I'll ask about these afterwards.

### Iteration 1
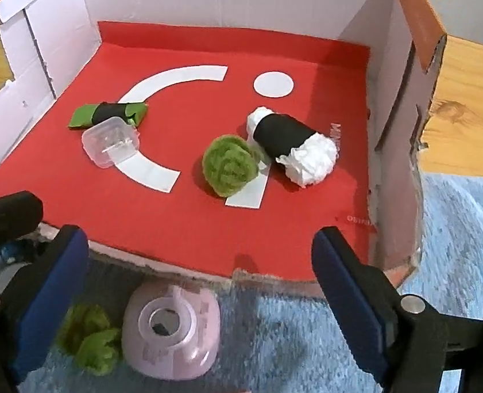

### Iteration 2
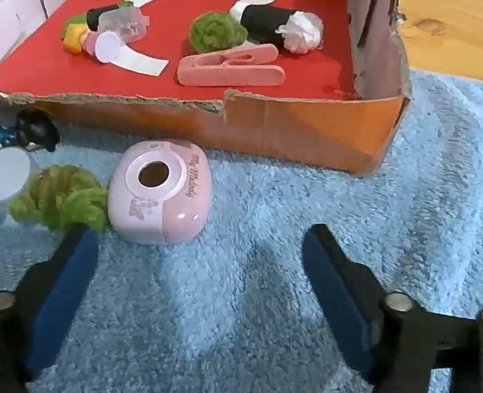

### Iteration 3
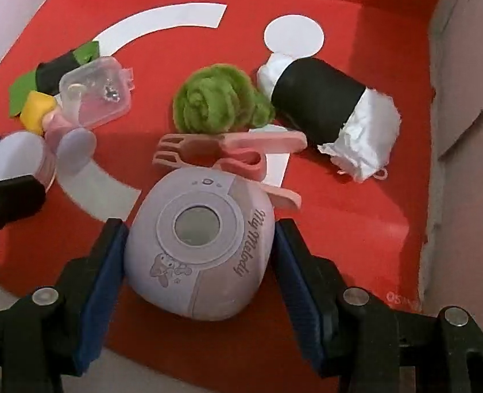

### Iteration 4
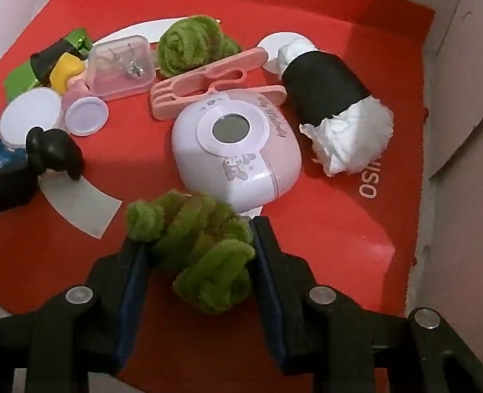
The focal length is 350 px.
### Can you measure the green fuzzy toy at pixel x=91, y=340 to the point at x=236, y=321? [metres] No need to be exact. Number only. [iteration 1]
0.07

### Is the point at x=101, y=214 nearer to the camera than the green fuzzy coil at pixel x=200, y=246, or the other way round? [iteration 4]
green fuzzy coil at pixel x=200, y=246

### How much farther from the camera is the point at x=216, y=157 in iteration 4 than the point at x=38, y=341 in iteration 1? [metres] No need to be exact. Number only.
0.05

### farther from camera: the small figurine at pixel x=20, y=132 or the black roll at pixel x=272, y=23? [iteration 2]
black roll

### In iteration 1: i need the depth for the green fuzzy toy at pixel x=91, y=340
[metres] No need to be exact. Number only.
0.14

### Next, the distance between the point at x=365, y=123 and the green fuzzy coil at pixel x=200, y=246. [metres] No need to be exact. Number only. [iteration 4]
0.08

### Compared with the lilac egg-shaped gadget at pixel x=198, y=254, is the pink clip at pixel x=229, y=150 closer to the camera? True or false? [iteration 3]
false

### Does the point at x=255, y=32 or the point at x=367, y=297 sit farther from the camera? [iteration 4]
point at x=255, y=32

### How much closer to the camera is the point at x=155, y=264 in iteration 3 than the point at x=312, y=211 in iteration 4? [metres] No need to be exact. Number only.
0.03

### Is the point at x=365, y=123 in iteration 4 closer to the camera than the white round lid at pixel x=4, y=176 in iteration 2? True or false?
true

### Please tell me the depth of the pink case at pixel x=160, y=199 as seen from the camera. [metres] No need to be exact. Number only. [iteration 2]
0.14

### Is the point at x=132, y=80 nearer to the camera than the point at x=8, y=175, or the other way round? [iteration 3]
point at x=8, y=175

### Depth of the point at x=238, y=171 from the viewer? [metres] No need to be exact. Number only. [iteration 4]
0.12

